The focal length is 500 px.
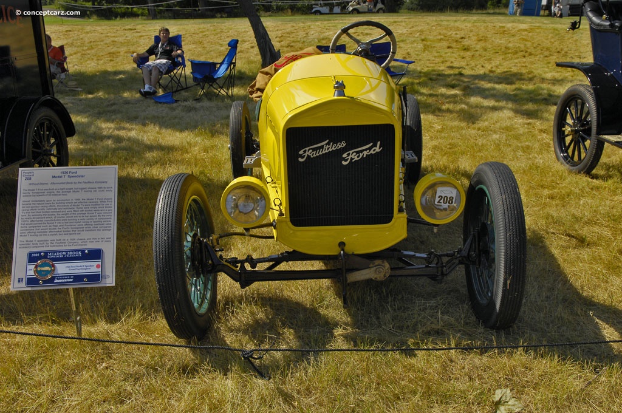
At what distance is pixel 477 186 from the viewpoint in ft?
10.5

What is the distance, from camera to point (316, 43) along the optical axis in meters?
15.3

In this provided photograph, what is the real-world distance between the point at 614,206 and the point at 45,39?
5.94 metres

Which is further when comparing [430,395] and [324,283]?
[324,283]

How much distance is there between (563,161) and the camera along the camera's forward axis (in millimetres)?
5848

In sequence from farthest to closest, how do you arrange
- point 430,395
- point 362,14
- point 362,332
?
point 362,14 > point 362,332 > point 430,395

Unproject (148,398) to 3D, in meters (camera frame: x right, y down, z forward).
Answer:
(-0.86, 1.01, 2.62)

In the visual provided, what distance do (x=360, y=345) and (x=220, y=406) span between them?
90cm

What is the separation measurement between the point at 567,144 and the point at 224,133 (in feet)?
15.3

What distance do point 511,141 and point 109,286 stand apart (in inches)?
218

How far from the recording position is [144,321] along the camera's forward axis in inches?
129

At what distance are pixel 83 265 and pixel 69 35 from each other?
18183mm

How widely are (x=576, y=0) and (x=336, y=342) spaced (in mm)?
26873

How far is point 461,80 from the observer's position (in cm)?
1090

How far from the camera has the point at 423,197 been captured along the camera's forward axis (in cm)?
300

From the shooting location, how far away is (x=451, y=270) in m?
2.96

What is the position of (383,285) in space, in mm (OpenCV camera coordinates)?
(523, 567, 3592)

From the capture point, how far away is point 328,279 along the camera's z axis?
3744mm

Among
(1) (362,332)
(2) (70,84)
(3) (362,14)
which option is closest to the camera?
(1) (362,332)

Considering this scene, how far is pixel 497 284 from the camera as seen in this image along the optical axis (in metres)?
2.81

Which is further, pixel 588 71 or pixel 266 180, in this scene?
pixel 588 71

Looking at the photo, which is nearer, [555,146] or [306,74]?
[306,74]

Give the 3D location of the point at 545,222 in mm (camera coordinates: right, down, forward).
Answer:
(2135, 147, 4547)
